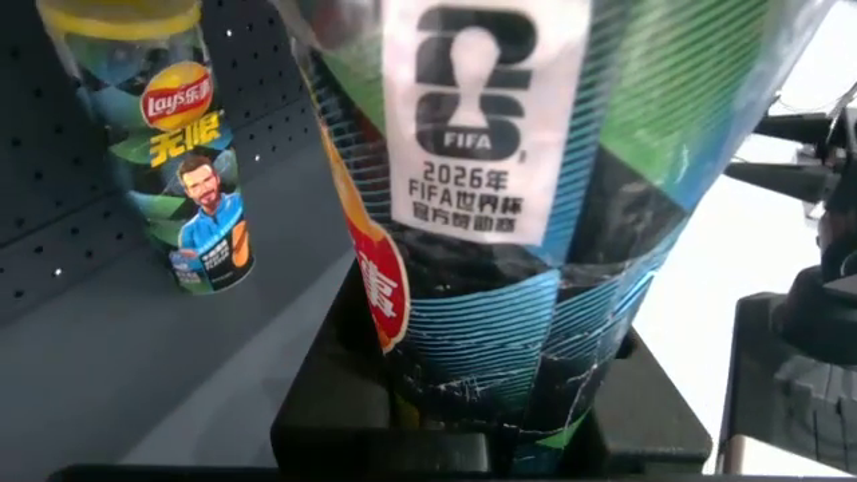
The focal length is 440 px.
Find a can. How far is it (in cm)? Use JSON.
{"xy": [129, 44], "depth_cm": 21.2}
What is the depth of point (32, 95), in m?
0.272
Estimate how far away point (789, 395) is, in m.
0.377
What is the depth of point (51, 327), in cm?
30.5
